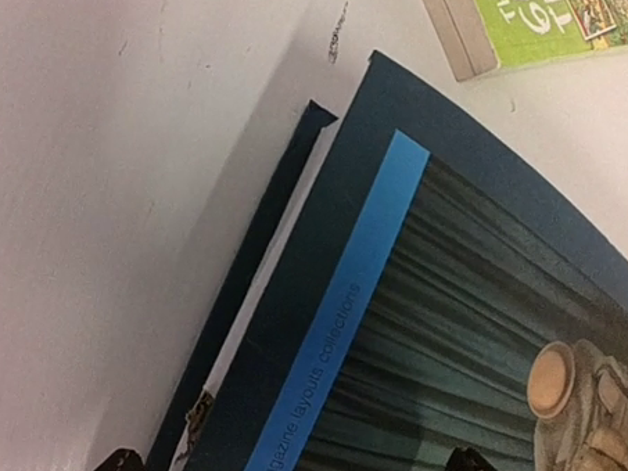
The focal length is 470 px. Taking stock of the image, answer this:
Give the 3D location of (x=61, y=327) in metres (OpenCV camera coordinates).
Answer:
(-0.069, 0.025, 0.115)

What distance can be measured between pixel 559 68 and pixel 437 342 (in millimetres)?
163

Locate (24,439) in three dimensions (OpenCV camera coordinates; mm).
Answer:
(-82, 58, 108)

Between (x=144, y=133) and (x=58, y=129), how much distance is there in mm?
25

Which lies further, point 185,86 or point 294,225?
point 185,86

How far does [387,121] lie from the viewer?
11.2 centimetres

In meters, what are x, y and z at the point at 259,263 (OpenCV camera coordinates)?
(-0.016, 0.008, 0.137)

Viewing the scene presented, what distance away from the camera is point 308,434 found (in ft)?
0.326

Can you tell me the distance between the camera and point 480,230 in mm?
122

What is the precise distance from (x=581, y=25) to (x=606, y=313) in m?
0.125

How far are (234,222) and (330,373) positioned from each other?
0.055 m

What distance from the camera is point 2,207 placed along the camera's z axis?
0.110 metres

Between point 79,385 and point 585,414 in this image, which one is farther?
point 585,414

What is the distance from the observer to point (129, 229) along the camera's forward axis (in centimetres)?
12.4

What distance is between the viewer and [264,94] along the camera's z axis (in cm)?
14.1

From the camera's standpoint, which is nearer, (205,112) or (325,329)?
(325,329)

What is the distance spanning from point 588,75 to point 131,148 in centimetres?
22.1

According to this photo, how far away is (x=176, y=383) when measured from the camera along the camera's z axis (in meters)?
0.126

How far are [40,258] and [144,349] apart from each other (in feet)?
0.127

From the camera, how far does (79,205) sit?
11.9 cm

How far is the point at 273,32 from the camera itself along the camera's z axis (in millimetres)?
144
